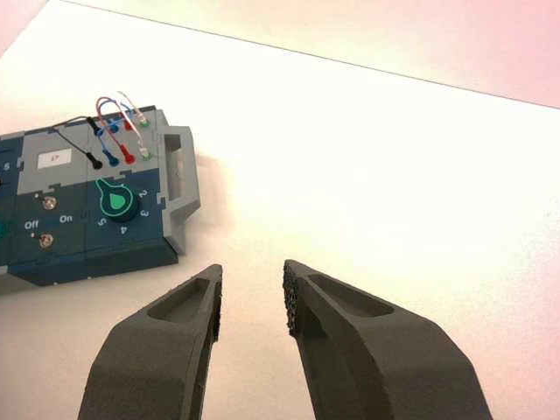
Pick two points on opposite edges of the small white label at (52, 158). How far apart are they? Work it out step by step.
Actual size ~ 4.9 cm
Endpoints: (37, 161), (71, 155)
Size in pixels = sqrt((71 - 37)**2 + (161 - 155)**2) = 35 px
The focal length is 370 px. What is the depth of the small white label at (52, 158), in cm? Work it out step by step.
Distance = focal length * actual size / size in pixels = 370 * 4.9 / 35 = 51.8 cm
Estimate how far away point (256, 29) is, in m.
0.67
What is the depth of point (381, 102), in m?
0.59
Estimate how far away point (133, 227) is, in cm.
45.1
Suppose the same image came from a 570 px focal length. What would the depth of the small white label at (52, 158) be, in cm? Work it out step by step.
Distance = focal length * actual size / size in pixels = 570 * 4.9 / 35 = 79.8 cm
